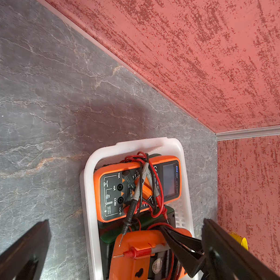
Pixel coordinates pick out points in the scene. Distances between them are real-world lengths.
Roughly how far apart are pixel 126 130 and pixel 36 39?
0.843 feet

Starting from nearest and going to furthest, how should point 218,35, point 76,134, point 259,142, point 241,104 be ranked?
point 76,134
point 218,35
point 241,104
point 259,142

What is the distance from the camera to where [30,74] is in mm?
254

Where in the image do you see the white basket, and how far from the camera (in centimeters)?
(144, 142), 29.2 centimeters

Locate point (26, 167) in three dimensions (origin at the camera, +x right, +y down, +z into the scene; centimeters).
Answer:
(-18.6, 4.1, 23.9)

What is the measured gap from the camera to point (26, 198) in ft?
0.772

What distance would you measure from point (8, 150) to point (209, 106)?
647mm

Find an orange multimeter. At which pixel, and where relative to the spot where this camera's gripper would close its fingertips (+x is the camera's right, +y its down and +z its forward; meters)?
(135, 244), offset (0.002, 0.089, 0.129)

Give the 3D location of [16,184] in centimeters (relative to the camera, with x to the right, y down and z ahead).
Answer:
(-19.3, 6.4, 22.7)

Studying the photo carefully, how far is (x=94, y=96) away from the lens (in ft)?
1.131

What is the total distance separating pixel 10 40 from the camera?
237mm

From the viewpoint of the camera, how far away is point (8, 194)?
218 millimetres

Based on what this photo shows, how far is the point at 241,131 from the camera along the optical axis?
0.842m

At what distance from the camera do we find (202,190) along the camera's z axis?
69.4 centimetres

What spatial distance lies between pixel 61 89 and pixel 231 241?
0.320 m

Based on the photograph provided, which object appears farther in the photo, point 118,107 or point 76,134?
point 118,107

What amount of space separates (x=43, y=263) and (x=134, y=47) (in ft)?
1.414

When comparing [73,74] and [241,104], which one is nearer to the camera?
[73,74]

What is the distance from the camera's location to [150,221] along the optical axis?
11.26 inches
